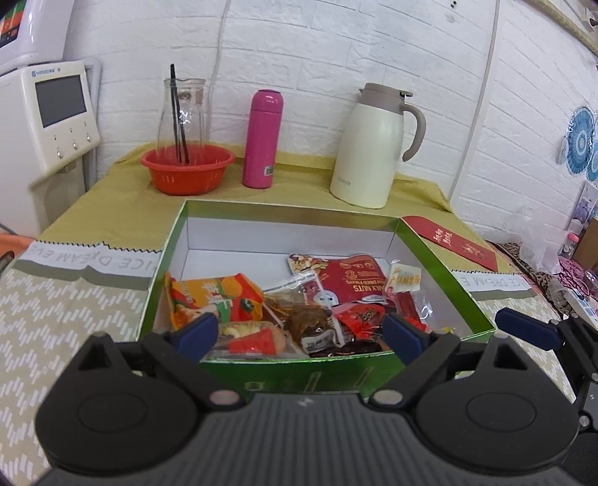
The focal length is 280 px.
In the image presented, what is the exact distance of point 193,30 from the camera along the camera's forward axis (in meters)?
0.421

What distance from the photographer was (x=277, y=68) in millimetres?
507

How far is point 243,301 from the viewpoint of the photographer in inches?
9.07

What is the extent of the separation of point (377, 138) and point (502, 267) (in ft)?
1.208

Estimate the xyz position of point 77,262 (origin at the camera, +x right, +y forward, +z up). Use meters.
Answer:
(-0.288, 0.259, -0.018)

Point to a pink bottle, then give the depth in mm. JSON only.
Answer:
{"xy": [261, 138], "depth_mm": 505}

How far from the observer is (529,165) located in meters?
0.711

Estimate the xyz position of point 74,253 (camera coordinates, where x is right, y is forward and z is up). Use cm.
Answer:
(-30.6, 27.0, -0.6)

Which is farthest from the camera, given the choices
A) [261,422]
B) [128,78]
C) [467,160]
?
[467,160]

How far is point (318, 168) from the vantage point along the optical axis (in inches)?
24.97

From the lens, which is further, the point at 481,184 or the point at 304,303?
the point at 481,184

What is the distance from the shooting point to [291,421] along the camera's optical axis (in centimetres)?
5.1

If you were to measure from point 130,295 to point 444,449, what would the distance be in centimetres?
29.6

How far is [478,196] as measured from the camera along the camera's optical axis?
2.463ft

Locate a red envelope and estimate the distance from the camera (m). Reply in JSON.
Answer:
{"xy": [452, 243], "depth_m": 0.508}

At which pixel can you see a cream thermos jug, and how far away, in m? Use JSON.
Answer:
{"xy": [369, 149], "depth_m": 0.521}

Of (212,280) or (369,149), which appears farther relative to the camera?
(369,149)

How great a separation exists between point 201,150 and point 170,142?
0.208 feet

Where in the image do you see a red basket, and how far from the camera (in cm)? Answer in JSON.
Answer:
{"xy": [186, 172], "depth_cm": 42.4}

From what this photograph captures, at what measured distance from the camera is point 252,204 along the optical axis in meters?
0.315

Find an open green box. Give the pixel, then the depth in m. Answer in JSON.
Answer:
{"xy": [436, 270], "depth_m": 0.292}

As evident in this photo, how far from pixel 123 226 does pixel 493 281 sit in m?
0.610
